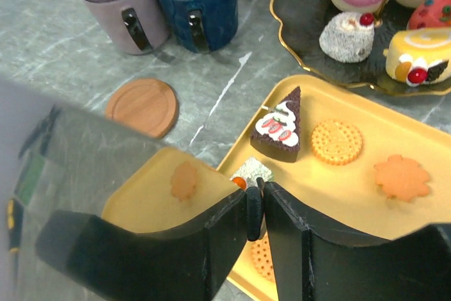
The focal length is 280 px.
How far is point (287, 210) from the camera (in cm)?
9.4
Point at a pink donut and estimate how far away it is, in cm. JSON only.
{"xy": [444, 17], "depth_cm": 27.7}
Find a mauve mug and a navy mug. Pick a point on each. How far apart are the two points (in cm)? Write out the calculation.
Mauve mug: at (131, 22), depth ≈ 29.0 cm
Navy mug: at (203, 19), depth ≈ 29.3 cm
Offset across the image ≈ 7.5 cm
Depth offset = 29.3 - 29.0 = 0.3 cm
Straight-line distance = sqrt(offset across the image^2 + depth offset^2) = sqrt(7.5^2 + 0.3^2) = 7.5 cm
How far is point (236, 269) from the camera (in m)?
0.250
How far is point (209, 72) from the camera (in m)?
0.342
